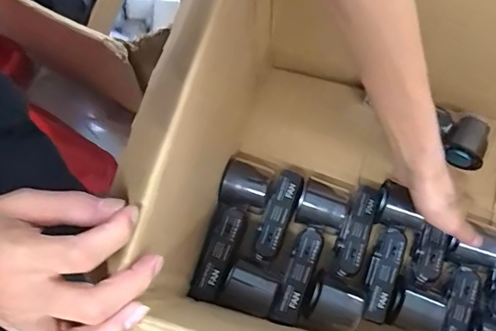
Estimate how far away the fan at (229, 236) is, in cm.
52.0
